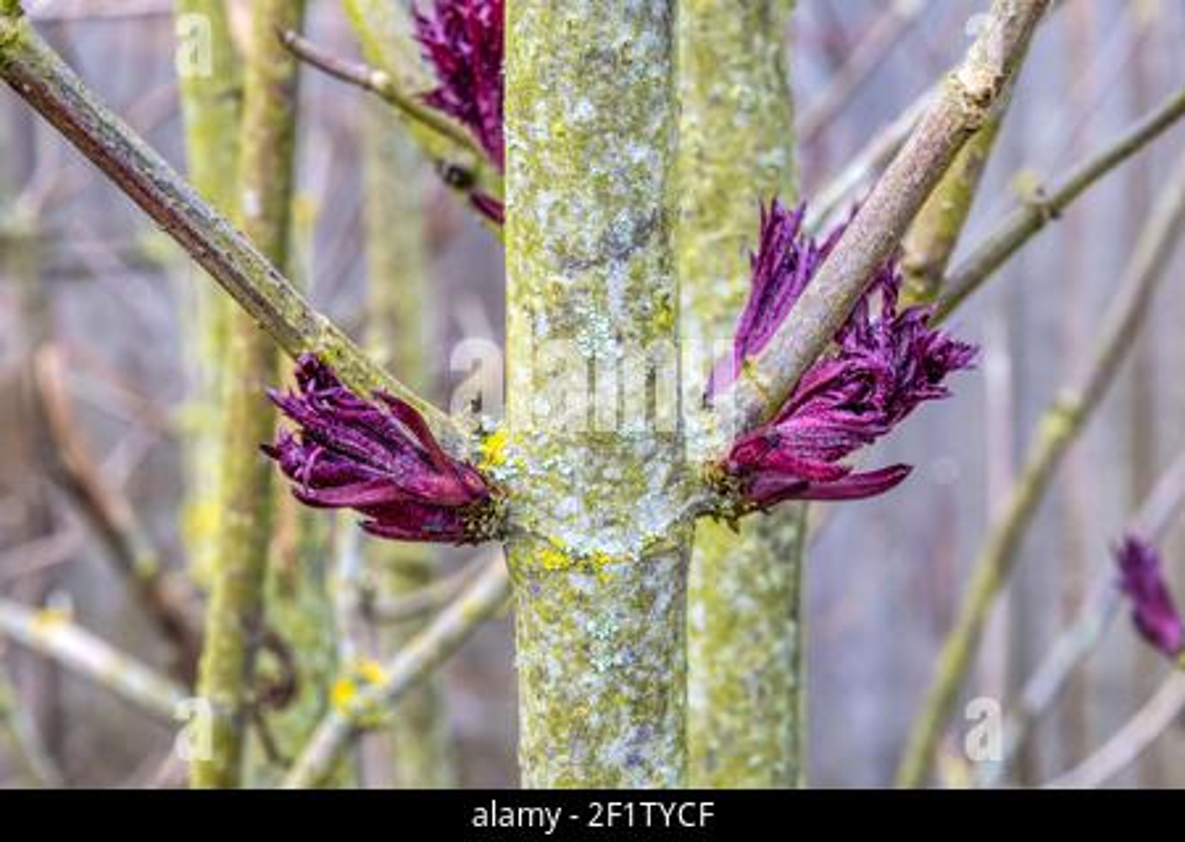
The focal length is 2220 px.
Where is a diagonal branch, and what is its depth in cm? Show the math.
Pixel: (377, 88)
Endpoints: (280, 35), (483, 153)
Size in pixels = sqrt((483 - 280)**2 + (153 - 35)**2) = 235 px
Physical size ~ 4.2 cm
Depth = focal length * physical size / size in pixels = 2220 * 4.2 / 235 = 39.7 cm
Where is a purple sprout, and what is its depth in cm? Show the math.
Pixel: (836, 380)
Endpoints: (817, 498), (841, 227)
Size in pixels = sqrt((841 - 817)**2 + (498 - 227)**2) = 272 px
Physical size ~ 3.8 cm
Depth = focal length * physical size / size in pixels = 2220 * 3.8 / 272 = 31.0 cm
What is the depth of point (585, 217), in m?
0.31
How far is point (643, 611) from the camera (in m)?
0.31
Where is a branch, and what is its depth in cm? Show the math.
Pixel: (404, 672)
Endpoints: (285, 788), (506, 572)
Size in pixels = sqrt((506 - 285)**2 + (788 - 572)**2) = 309 px
Physical size ~ 6.4 cm
Depth = focal length * physical size / size in pixels = 2220 * 6.4 / 309 = 46.0 cm
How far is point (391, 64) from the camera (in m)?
0.42
